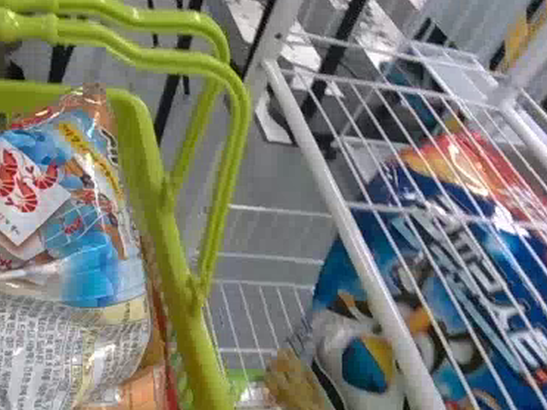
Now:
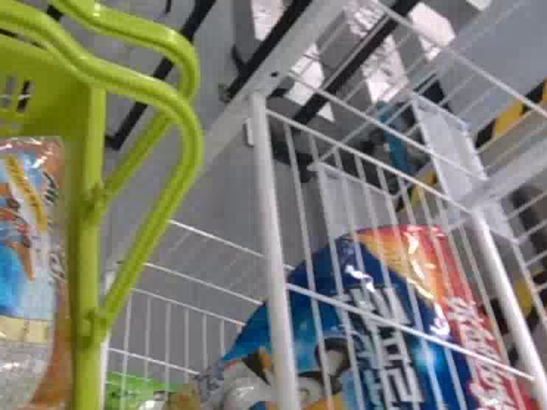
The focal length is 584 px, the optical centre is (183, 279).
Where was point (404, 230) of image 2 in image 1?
[442, 141]
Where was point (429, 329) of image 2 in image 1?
[494, 220]
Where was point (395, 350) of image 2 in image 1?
[467, 249]
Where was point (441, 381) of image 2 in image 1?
[521, 262]
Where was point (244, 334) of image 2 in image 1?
[318, 290]
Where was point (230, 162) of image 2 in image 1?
[257, 163]
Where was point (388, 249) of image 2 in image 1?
[433, 162]
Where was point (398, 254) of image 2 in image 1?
[444, 164]
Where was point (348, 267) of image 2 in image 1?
[402, 190]
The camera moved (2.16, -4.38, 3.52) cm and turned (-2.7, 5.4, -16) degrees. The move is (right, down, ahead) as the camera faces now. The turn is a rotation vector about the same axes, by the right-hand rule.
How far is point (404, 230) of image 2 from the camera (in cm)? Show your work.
In image 1: (442, 141)
Lens distortion: small
Without the rotation = (442, 141) rotated by (2.7, -5.4, 16) degrees = (412, 185)
Parallax in y = 185 − 230 = -45 px
Pixels from centre = 185 − 279 = -94 px
Depth = (focal length × move down − pixels from centre × move ahead) / parallax = (584 × (-4.38) − (-94) × 3.52) / (-45) = (-2557.92 − (-330.88)) / (-45) = -2227.04 / (-45) = 49.5 cm
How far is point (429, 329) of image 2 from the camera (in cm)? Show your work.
In image 1: (494, 220)
Lens distortion: small
Without the rotation = (494, 220) rotated by (2.7, -5.4, 16) degrees = (435, 273)
Parallax in y = 273 − 329 = -56 px
Pixels from centre = 273 − 279 = -6 px
Depth = (focal length × move down − pixels from centre × move ahead) / parallax = (584 × (-4.38) − (-6) × 3.52) / (-56) = (-2557.92 − (-21.12)) / (-56) = -2536.8 / (-56) = 45.3 cm
